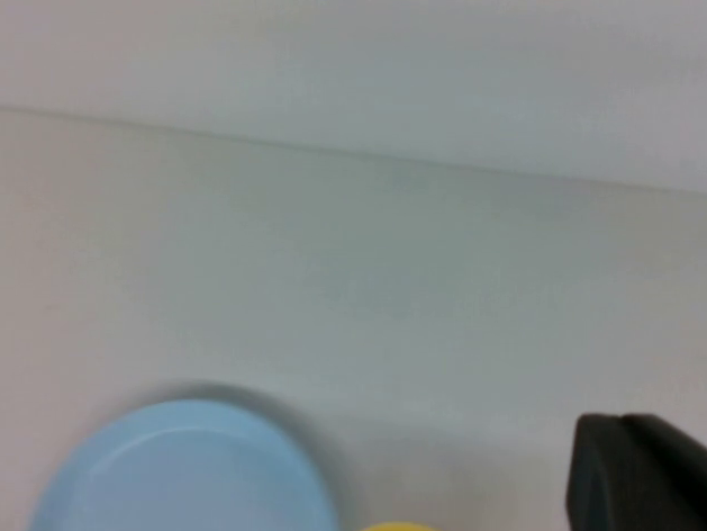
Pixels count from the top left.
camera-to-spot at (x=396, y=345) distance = 44 cm
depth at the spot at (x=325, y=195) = 51 cm
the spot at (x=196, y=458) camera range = 42 cm
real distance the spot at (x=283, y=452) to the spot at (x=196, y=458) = 6 cm
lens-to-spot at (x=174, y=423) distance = 43 cm
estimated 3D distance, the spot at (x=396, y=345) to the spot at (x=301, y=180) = 16 cm
